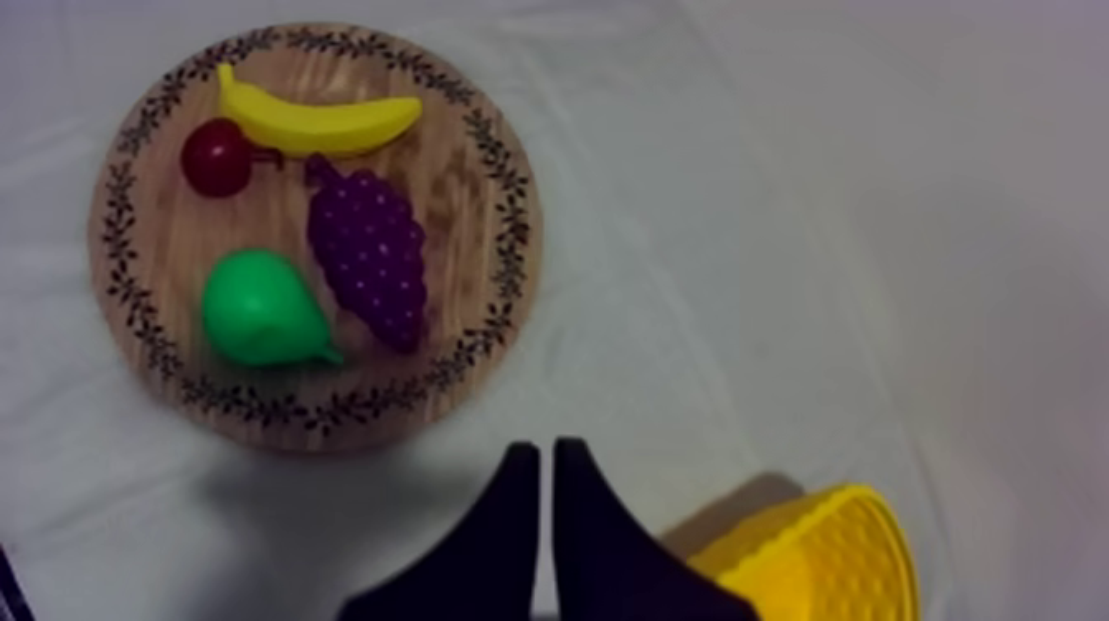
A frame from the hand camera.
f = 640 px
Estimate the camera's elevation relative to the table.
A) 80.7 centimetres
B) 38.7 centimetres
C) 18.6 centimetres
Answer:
B
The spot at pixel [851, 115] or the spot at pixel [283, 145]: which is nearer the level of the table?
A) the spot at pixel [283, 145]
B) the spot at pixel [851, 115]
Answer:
A
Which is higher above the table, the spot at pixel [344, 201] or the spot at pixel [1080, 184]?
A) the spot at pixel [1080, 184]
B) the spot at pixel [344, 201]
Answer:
A
